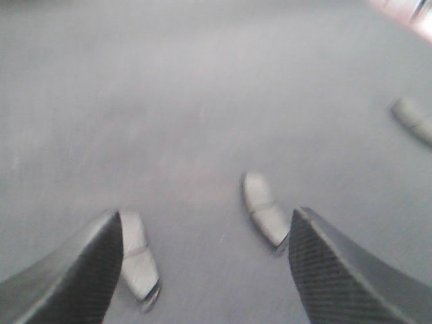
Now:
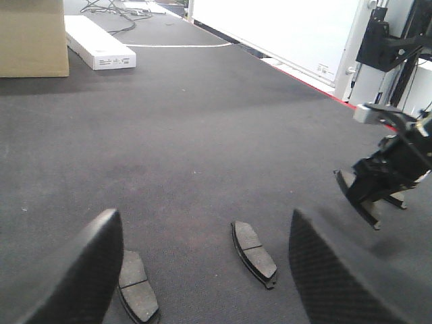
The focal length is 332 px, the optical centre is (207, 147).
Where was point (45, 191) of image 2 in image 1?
[36, 139]
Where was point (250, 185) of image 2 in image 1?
[265, 125]
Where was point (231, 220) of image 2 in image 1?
[243, 171]
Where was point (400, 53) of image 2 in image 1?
out of view
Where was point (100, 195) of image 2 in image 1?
[97, 142]
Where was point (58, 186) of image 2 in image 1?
[50, 132]
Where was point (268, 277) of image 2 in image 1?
[277, 244]
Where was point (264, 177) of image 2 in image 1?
[282, 114]
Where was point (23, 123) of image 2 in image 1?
[9, 49]
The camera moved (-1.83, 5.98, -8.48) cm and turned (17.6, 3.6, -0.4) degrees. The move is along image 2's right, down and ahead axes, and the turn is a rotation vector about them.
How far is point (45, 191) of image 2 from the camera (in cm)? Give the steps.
In image 1: (36, 139)
Lens distortion: small
With the camera's turn undone = (36, 139) rotated by (-17.6, -3.6, 0.4) degrees = (0, 244)
Shift in y = 244 - 191 = 53 px
Pixels from centre = 244 - 147 = 97 px
Depth = (focal length * move down - pixels from centre * move ahead) / shift = (332 * 5.98 - 97 * (-8.48)) / 53 = (1985.36 - (-822.56)) / 53 = 2807.92 / 53 = 53.0 cm
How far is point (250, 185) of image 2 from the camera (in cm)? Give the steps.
In image 1: (265, 125)
Lens distortion: small
With the camera's turn undone = (265, 125) rotated by (-17.6, -3.6, 0.4) degrees = (245, 229)
Shift in y = 229 - 185 = 44 px
Pixels from centre = 229 - 147 = 82 px
Depth = (focal length * move down - pixels from centre * move ahead) / shift = (332 * 5.98 - 82 * (-8.48)) / 44 = (1985.36 - (-695.36)) / 44 = 2680.72 / 44 = 60.9 cm
